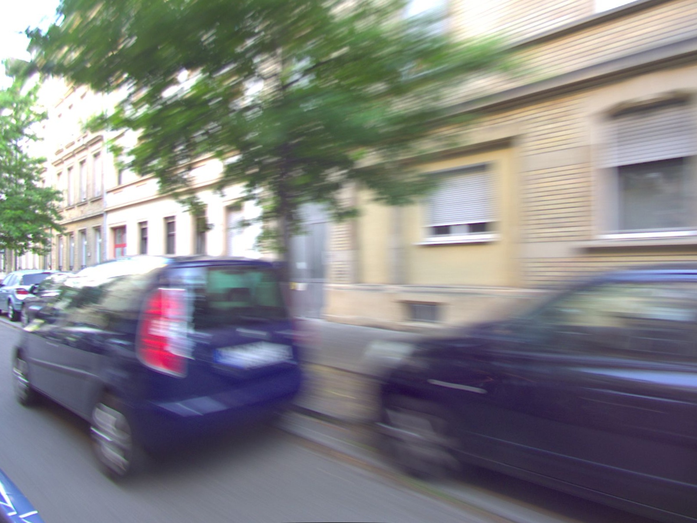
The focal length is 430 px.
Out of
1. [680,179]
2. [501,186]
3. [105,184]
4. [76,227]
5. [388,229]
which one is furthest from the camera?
[76,227]

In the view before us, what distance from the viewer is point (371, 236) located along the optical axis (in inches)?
391

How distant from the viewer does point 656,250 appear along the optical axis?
629cm

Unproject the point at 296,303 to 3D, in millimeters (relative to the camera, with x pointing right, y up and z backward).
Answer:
(-455, -362, -3799)

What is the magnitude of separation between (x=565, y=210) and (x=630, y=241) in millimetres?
1008

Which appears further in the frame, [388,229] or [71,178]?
[71,178]

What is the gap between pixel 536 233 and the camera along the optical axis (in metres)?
7.36

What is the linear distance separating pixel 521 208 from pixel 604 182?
4.22 ft

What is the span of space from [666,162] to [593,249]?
1.63 m

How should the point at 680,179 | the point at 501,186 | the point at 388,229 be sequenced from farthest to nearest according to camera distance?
the point at 388,229
the point at 501,186
the point at 680,179

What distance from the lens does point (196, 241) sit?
15.3m

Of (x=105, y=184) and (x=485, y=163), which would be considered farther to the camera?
(x=105, y=184)

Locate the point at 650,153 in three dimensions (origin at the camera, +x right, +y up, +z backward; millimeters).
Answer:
(4437, 1545, -6503)

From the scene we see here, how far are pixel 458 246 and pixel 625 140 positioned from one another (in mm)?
3124

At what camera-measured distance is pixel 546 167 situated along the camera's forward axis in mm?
7281

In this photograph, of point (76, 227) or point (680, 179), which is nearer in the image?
point (680, 179)

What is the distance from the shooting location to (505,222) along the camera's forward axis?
7.92 meters

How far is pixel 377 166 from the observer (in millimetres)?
6811

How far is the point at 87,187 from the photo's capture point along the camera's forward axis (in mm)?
22048

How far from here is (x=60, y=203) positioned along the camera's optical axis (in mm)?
21084

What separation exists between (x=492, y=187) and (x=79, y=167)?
23047 mm

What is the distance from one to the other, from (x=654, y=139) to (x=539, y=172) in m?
1.58

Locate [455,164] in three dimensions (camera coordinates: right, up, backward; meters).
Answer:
(2.10, 1.84, -8.58)
